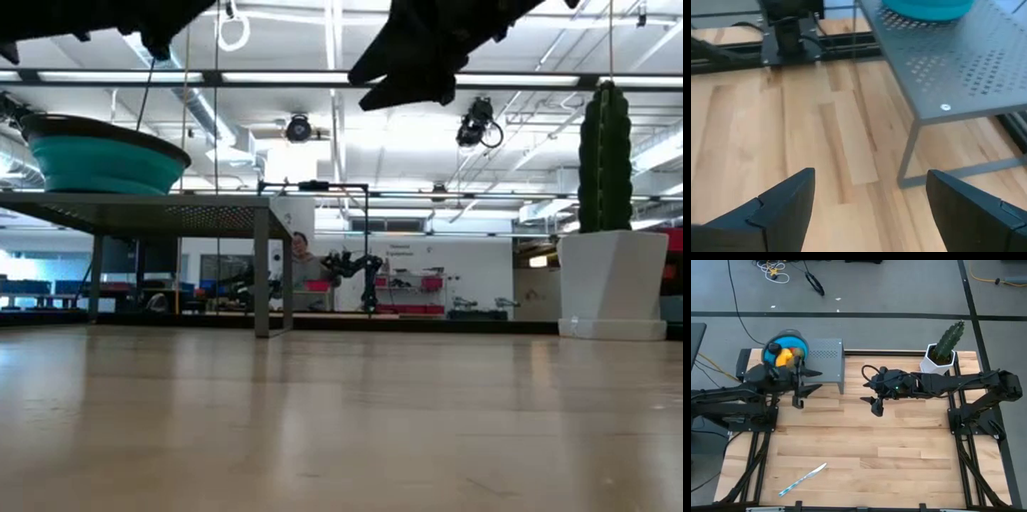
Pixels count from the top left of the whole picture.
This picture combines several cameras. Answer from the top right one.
Give me the in-plane correction for aiming the gripper at the stand near (990, 68).
=> Roughly 0.154 meters to the right and 0.030 meters up.
how much further forward from fingertips to the stand near (990, 68)
=> Something like 0.203 meters.
